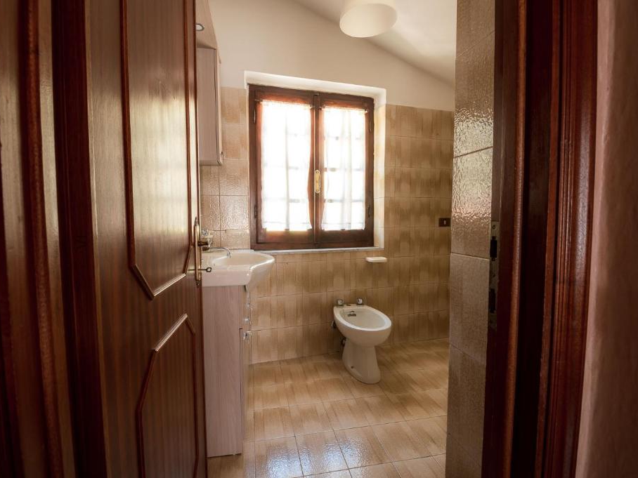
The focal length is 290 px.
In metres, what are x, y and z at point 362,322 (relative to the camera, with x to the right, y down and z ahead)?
(0.34, 0.67, 2.33)

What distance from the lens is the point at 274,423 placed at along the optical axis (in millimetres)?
1649

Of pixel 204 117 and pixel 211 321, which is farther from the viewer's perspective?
pixel 204 117

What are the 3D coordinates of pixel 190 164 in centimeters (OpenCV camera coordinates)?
(-41, -23, 89)

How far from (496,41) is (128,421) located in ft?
3.30

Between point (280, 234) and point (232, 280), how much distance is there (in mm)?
1224

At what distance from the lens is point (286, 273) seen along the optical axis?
7.78 ft

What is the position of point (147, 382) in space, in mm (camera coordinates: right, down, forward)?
(-357, 298, 585)

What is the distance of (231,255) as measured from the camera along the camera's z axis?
1960 millimetres

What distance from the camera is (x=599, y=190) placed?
528mm

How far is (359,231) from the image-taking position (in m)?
2.74

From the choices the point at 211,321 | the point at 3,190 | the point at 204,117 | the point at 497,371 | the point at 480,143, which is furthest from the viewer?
the point at 204,117

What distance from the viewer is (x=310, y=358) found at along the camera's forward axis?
2.43 metres

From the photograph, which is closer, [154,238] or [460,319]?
[154,238]

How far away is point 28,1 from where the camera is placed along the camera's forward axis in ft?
0.96

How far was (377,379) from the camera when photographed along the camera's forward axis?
2.11m

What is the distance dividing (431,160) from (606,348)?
247 centimetres

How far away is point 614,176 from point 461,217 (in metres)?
0.31

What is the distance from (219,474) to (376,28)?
248cm

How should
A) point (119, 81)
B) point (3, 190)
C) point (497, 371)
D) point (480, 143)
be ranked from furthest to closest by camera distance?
point (480, 143)
point (497, 371)
point (119, 81)
point (3, 190)

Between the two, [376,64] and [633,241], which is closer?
[633,241]

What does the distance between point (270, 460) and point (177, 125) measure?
59.8 inches

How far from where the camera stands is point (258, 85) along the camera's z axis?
2338 mm
